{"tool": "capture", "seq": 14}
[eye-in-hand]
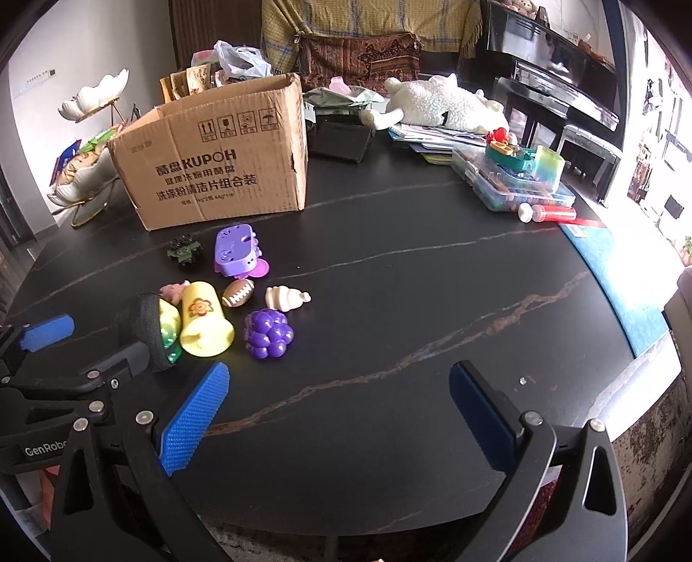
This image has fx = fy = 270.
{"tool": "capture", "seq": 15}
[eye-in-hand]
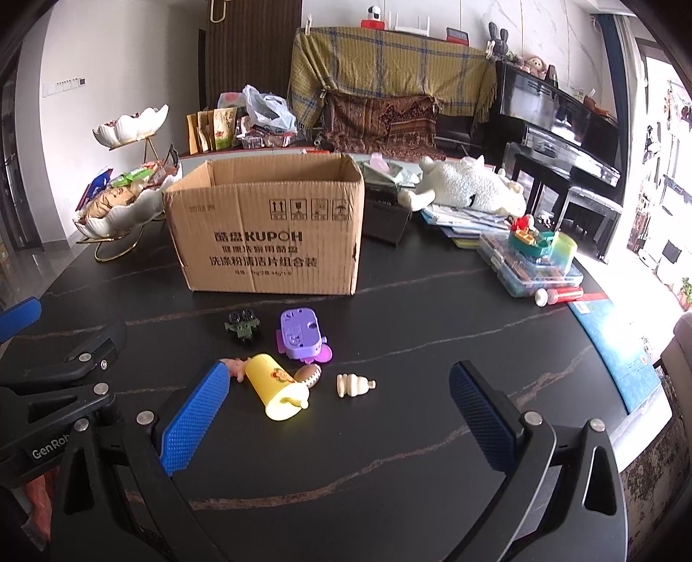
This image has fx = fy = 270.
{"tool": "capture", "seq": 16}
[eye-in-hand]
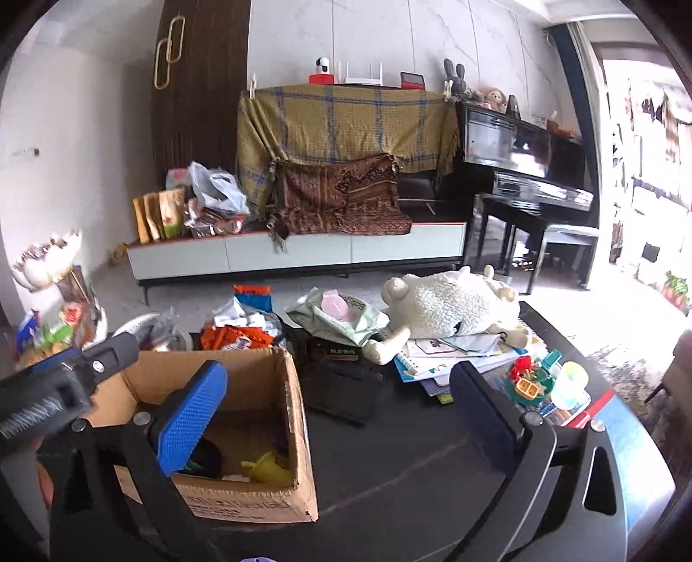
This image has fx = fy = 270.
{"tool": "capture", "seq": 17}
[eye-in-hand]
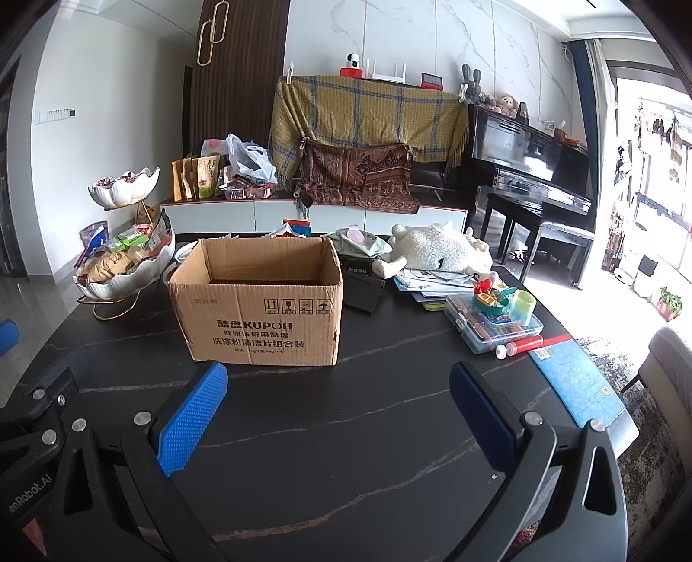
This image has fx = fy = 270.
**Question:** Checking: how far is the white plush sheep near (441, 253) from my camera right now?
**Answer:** 23.4in

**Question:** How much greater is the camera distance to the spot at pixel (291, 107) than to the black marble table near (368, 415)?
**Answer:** 40.3in

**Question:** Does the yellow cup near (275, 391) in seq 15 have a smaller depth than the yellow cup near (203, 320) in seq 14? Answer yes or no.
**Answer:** No

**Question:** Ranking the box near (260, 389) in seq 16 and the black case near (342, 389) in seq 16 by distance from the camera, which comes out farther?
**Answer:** The black case

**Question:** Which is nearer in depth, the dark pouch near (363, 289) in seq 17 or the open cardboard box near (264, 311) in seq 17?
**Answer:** The open cardboard box

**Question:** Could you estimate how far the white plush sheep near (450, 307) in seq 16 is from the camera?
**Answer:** 16.2in

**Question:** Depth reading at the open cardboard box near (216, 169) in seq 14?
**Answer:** 9.9in

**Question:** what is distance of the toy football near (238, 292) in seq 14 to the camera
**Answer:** 8.5in

